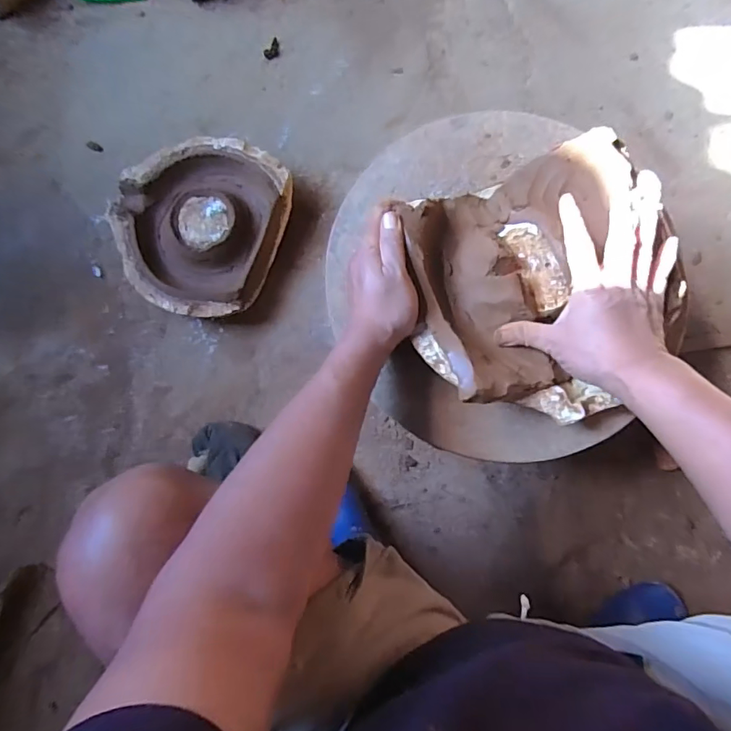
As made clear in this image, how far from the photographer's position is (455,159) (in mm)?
548

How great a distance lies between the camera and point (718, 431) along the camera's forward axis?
32.6 cm

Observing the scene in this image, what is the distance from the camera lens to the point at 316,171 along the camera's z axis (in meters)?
0.855

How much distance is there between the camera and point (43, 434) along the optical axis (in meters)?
0.797

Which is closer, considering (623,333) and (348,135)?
(623,333)

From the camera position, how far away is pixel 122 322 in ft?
2.676

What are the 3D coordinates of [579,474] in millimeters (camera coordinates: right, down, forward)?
(338, 169, 747)

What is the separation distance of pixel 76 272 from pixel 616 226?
82.3cm

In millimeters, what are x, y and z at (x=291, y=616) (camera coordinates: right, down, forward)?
(-45, 156, 307)

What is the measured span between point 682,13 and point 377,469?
1.062m

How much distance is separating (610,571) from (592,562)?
0.029 metres

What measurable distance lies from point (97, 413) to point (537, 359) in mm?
688

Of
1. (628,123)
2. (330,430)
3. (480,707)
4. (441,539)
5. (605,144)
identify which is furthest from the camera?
(628,123)

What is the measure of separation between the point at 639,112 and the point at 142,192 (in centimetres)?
89.4

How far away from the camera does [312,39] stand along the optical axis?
34.80 inches

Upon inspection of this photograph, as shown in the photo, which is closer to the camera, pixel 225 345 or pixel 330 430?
pixel 330 430

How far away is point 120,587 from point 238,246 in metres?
0.567

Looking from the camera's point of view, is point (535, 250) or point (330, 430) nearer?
point (330, 430)

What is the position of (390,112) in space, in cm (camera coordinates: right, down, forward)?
(4.7, -47.2, 87.2)

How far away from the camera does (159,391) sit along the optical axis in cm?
78.8

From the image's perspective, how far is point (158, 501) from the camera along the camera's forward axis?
337mm

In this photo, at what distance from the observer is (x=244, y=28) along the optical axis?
0.885 metres

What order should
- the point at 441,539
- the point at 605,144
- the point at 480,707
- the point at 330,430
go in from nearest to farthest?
the point at 480,707, the point at 330,430, the point at 605,144, the point at 441,539
